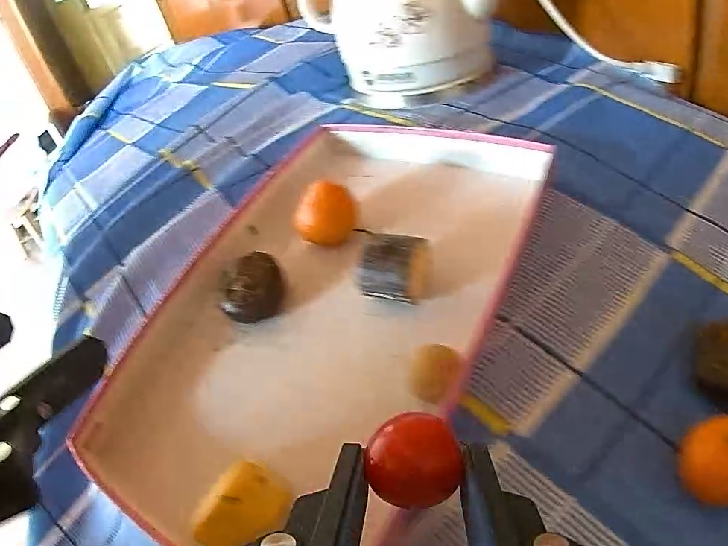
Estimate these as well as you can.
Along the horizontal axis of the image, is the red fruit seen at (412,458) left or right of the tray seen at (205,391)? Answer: right
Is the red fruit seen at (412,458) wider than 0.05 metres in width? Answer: no
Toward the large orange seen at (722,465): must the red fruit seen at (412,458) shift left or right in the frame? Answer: right
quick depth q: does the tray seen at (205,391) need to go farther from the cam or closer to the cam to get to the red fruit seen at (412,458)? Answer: closer
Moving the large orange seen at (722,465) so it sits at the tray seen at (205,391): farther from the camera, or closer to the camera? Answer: farther
